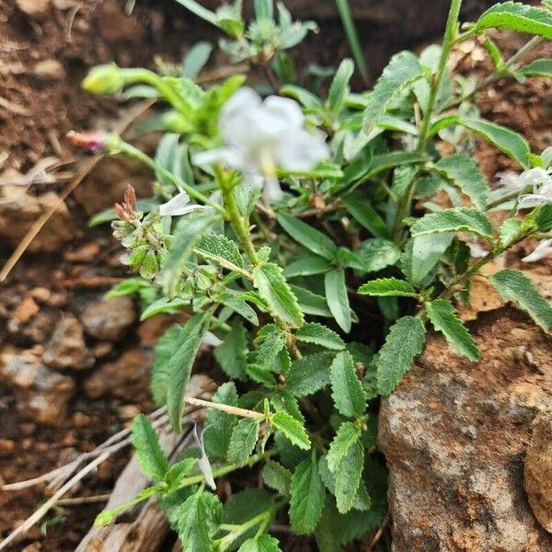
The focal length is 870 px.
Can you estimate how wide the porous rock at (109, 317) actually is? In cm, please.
1.7 centimetres
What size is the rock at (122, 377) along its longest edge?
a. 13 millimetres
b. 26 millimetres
b.
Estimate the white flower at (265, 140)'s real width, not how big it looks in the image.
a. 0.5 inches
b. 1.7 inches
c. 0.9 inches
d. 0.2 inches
c.
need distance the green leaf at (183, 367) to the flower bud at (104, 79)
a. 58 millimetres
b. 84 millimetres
b.
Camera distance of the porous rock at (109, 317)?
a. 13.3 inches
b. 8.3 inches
a.
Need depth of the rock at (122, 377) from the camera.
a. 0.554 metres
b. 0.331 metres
b.
